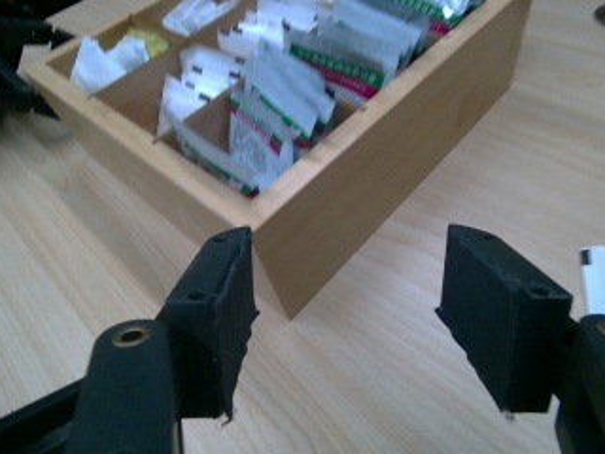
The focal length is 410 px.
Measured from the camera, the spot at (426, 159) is 23.9 centimeters away.
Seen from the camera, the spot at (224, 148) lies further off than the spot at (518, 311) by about 15.6 centimeters.
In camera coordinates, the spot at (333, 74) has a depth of 20.7 centimeters.
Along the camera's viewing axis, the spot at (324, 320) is 20.7 centimeters out.
